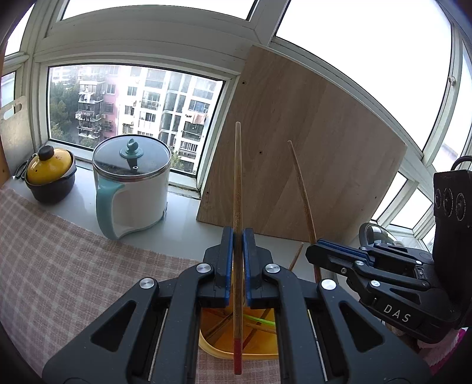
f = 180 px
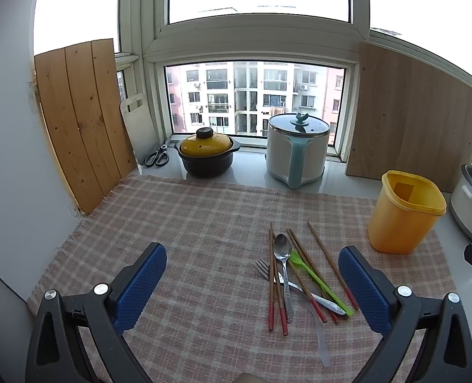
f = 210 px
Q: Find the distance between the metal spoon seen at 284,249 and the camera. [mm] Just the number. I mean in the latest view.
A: 363
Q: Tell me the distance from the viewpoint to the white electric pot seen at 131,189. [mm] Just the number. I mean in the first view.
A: 269
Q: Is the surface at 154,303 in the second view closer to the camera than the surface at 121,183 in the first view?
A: nope
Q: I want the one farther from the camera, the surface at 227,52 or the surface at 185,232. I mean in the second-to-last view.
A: surface at 185,232
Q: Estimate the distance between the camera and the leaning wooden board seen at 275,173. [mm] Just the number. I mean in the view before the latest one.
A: 391
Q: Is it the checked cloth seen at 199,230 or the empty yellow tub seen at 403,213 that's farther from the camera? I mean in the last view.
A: checked cloth
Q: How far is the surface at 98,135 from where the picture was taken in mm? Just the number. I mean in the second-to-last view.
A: 429
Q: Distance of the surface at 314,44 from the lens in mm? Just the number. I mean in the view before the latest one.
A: 329
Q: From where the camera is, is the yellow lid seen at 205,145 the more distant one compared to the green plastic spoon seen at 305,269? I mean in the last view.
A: yep
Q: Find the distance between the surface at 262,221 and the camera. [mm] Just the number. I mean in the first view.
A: 451
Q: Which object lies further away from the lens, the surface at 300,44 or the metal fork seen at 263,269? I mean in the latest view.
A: surface at 300,44
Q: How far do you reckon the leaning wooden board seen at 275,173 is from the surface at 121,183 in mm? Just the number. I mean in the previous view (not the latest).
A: 305
